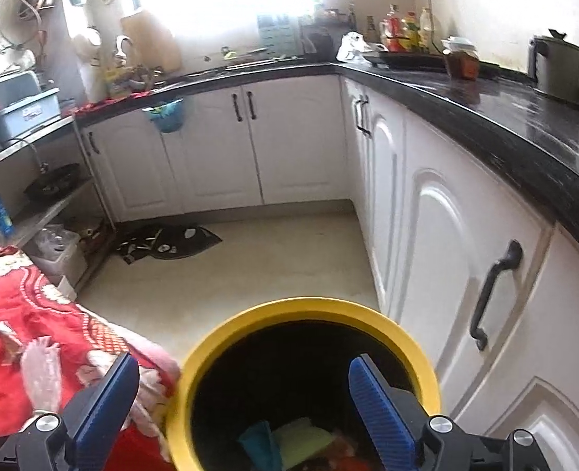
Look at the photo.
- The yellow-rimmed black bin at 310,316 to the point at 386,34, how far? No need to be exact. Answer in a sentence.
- That's roughly 1423 mm.
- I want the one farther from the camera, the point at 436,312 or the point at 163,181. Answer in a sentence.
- The point at 163,181 lies farther out.
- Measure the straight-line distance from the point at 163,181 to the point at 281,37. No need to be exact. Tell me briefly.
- Just about 1037 mm.
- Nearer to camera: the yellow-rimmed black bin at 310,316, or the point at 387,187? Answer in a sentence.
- The yellow-rimmed black bin at 310,316 is closer to the camera.
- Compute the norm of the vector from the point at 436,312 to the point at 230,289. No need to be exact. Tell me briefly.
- Looks like 909 mm.
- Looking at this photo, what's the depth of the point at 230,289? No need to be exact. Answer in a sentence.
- It's roughly 1214 mm from the lens.
